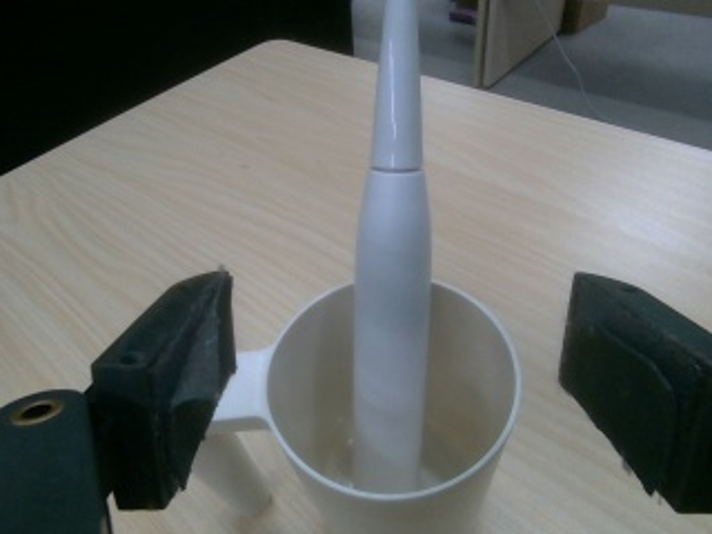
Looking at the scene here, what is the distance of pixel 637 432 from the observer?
7.6cm

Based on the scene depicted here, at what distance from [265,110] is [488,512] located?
37.9 centimetres

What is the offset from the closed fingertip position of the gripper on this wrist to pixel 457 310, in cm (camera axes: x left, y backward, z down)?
(-2.6, -5.0, 0.8)

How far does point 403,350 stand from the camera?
150 mm

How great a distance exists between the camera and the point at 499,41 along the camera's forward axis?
1.478 metres

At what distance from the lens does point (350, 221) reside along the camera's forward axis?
0.334m

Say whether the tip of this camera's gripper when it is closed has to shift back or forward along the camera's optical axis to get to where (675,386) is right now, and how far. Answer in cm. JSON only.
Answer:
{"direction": "back", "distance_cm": 4.4}

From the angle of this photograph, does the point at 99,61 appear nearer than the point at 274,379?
No

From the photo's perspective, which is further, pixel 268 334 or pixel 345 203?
pixel 345 203

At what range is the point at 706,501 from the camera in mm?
69

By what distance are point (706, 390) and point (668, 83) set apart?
177.1cm

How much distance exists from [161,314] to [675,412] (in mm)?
78

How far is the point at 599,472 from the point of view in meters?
0.209

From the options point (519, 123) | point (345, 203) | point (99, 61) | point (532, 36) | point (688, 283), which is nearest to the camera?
point (688, 283)

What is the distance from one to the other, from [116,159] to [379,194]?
36.4cm

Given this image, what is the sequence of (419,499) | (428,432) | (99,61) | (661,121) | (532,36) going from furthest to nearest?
1. (532,36)
2. (661,121)
3. (99,61)
4. (428,432)
5. (419,499)

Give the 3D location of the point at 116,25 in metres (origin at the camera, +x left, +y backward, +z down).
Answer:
(0.281, -0.562, -0.284)

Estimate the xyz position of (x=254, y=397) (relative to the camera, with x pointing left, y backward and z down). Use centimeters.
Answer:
(2.9, -14.1, 3.8)

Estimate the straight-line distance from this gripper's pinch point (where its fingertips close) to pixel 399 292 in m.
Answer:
0.031

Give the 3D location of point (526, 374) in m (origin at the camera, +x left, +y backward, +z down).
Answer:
(-0.085, -0.243, 0.054)

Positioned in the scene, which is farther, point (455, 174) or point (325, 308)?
point (455, 174)

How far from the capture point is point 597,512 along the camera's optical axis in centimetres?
19.9

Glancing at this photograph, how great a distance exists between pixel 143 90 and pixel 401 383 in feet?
1.968

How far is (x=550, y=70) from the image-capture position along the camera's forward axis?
5.218 ft

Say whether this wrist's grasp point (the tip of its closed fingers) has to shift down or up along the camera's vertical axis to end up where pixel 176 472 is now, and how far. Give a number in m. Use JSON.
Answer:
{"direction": "down", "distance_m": 0.024}

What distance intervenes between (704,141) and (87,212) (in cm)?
146.6

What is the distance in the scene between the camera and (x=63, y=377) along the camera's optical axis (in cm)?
27.2
